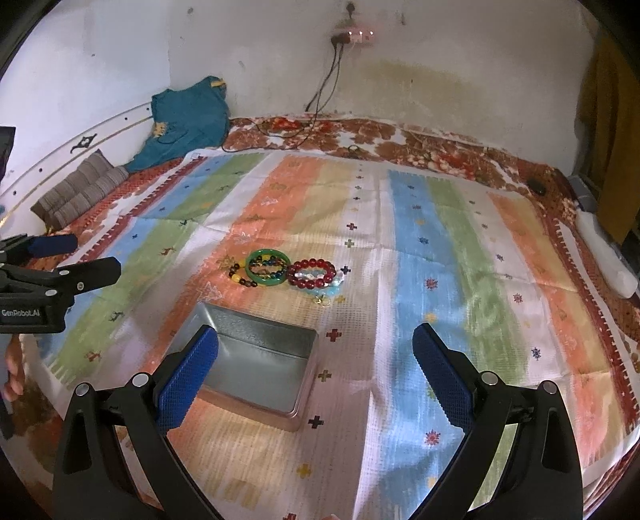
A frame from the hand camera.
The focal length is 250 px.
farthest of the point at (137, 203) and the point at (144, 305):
The point at (137, 203)
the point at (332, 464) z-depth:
17.3 centimeters
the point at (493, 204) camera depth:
58.4 centimeters
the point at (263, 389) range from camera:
23.8 centimeters
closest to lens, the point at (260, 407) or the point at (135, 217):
The point at (260, 407)
